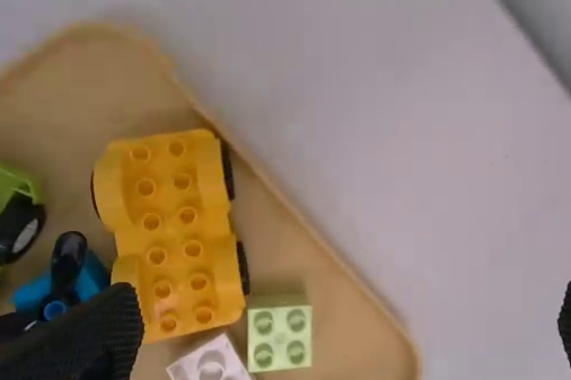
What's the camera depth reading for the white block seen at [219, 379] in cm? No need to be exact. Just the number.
22
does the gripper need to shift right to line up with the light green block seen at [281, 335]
No.
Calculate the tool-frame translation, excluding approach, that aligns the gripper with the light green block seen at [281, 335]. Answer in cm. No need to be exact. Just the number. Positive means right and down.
(-4, 11)
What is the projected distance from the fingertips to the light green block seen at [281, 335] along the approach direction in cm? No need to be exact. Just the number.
9
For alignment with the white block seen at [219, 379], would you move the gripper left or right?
left
